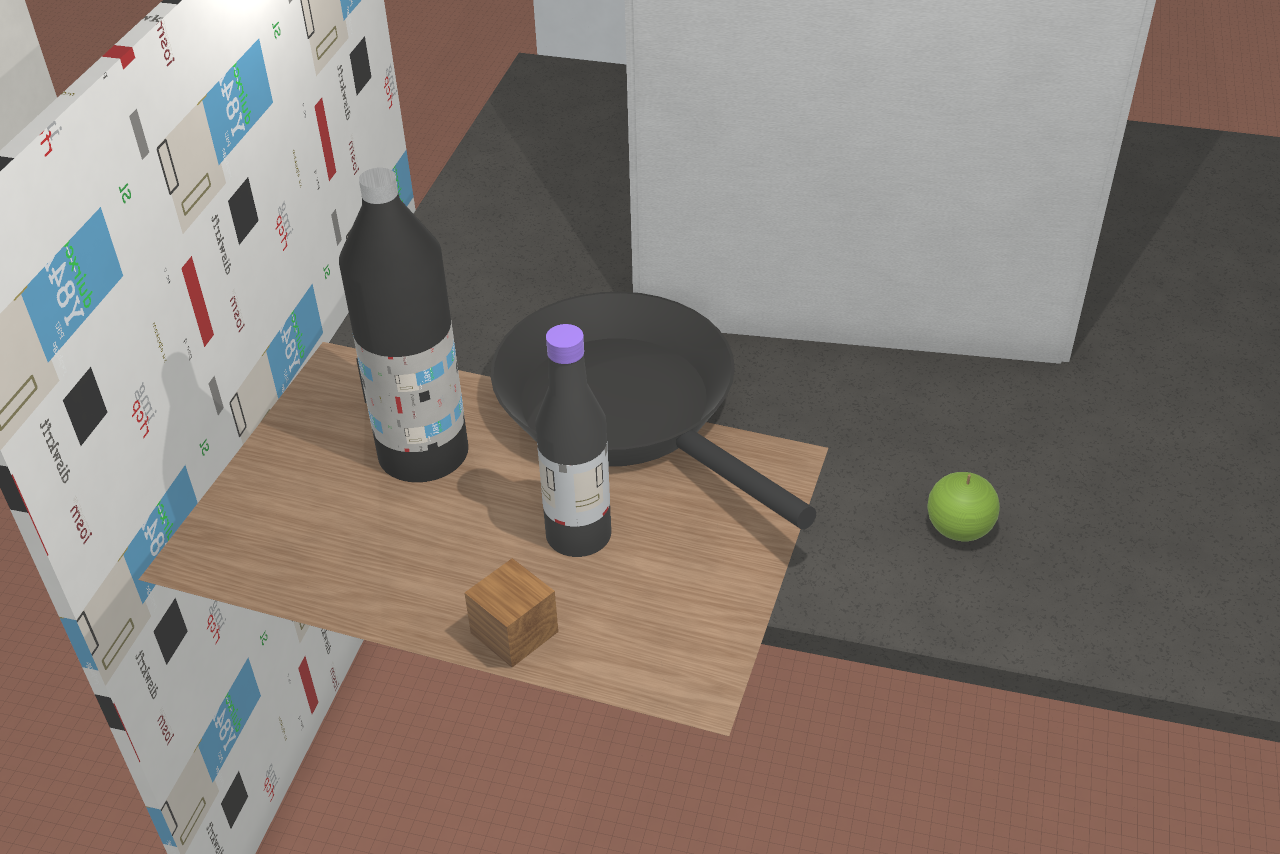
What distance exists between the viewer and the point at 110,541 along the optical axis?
152.8 centimetres

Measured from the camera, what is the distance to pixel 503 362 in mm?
1432

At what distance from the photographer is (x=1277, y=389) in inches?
56.44

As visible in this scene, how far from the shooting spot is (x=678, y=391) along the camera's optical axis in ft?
4.733

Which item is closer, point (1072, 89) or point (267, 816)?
point (1072, 89)

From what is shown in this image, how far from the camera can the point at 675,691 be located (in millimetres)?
1176

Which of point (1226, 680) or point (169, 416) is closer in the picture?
point (1226, 680)

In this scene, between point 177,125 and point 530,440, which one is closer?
point 530,440

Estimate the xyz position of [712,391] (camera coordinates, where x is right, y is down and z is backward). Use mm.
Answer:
(72, -35, -1427)

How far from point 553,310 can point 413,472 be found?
0.802 feet

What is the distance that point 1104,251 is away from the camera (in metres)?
1.609

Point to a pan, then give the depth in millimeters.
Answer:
[639, 383], 1453 millimeters

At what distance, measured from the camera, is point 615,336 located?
150.6 cm

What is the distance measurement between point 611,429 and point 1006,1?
1.741 ft

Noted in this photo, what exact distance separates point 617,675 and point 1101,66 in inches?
26.37

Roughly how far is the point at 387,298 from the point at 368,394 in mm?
130

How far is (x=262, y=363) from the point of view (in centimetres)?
180.4

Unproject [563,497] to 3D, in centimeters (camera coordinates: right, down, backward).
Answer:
(-6.6, 6.1, -123.6)
